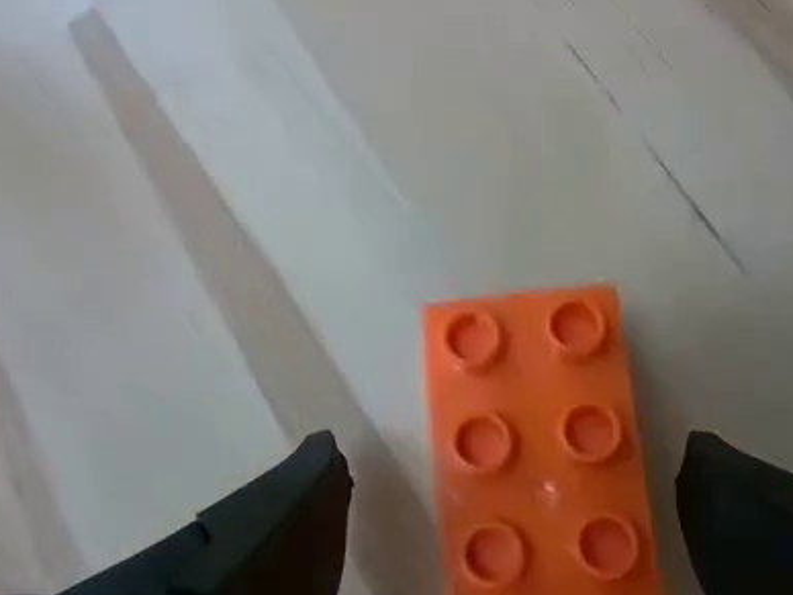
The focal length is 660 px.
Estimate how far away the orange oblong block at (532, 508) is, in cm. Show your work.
Physical size ~ 2.9 cm
Endpoints: (439, 516), (647, 499)
Apparent size = sqrt((647 - 439)**2 + (516 - 499)**2) = 209 px
Depth = focal length * physical size / apparent size = 660 * 2.9 / 209 = 9.2 cm
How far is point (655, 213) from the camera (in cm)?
13.2
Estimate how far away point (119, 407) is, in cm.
13.0
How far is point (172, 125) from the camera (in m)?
0.15
